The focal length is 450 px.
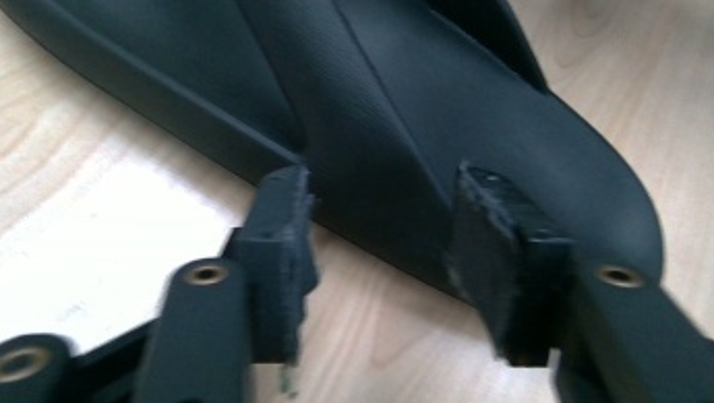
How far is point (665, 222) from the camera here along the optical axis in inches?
8.10

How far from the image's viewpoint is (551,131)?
0.16 meters

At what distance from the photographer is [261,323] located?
7.3cm

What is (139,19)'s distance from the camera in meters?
0.13

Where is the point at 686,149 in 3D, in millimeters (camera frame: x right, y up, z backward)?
(165, 26, -231)

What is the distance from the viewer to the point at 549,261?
73 millimetres

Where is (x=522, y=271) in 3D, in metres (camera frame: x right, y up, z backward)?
(0.027, -0.011, -0.074)

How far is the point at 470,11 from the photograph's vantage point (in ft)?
0.56

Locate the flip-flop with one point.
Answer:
(396, 104)

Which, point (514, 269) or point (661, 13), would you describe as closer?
point (514, 269)

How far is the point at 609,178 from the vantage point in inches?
6.46

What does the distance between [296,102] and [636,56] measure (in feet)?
0.74

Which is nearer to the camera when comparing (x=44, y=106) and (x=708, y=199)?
(x=44, y=106)

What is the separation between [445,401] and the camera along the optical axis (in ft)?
0.47

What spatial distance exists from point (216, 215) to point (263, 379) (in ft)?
0.17

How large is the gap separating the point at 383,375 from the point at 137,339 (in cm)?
9.1

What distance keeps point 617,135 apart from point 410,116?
0.418 ft

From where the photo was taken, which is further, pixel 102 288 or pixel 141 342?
pixel 102 288
